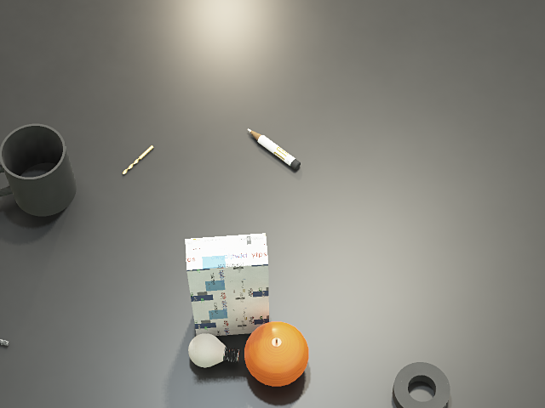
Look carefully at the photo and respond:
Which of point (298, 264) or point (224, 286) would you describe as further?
point (298, 264)

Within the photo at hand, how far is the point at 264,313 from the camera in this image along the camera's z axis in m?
1.326

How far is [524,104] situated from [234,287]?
509 millimetres

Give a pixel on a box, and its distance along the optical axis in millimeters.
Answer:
(228, 283), 1252 millimeters

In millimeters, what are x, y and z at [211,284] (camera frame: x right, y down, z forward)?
(-65, 86, 1250)

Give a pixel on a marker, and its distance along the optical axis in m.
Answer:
(276,150), 1.486 m

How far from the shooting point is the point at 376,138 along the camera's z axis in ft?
4.946

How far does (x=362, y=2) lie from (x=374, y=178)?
0.933 feet

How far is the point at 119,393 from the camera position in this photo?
4.384 ft

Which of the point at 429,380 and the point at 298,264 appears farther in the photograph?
the point at 298,264

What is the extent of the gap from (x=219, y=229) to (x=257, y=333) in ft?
0.594

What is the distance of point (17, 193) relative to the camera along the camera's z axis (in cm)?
141.7

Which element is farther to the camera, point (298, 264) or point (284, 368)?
point (298, 264)

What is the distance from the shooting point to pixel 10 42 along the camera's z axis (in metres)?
1.585

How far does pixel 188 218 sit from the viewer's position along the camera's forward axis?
1.449m

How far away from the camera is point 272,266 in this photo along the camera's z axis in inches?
55.76

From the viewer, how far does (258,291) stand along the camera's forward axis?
127.6 centimetres

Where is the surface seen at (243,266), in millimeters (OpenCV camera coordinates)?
(-31, 65, 1219)

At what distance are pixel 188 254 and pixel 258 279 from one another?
0.267ft
